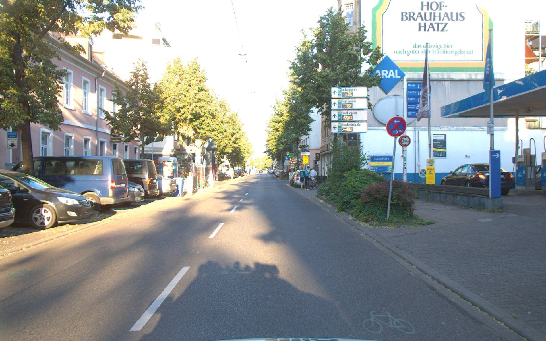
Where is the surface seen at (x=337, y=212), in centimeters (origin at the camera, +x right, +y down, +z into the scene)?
(214, 155, 1645)

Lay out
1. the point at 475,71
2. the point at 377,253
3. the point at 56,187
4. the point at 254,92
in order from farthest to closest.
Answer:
the point at 254,92 > the point at 475,71 > the point at 56,187 > the point at 377,253

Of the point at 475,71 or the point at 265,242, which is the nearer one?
the point at 265,242

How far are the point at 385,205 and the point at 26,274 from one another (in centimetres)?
952

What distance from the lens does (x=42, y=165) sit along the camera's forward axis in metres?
16.2

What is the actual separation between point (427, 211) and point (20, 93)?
12.8 metres

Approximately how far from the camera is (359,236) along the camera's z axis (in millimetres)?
10692

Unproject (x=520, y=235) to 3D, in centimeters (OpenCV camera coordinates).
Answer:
(520, 138, 983)

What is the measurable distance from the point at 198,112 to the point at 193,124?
4.66 ft

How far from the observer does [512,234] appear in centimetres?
994

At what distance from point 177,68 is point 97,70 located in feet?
30.3

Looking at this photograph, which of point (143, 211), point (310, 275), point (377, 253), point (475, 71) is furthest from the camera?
point (475, 71)

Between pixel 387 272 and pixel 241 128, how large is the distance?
2490 inches

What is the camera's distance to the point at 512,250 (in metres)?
8.27

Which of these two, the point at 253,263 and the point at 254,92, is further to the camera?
the point at 254,92

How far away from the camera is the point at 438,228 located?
11.4m

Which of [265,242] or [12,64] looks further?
[12,64]

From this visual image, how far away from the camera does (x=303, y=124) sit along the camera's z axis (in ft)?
160

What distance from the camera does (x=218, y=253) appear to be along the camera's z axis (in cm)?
827

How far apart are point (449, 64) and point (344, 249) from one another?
31.0 metres

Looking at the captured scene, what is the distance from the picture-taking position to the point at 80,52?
44.4ft

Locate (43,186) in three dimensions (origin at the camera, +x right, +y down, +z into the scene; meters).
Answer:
(-6.76, 0.51, 13.29)

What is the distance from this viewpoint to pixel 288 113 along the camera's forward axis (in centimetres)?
4973
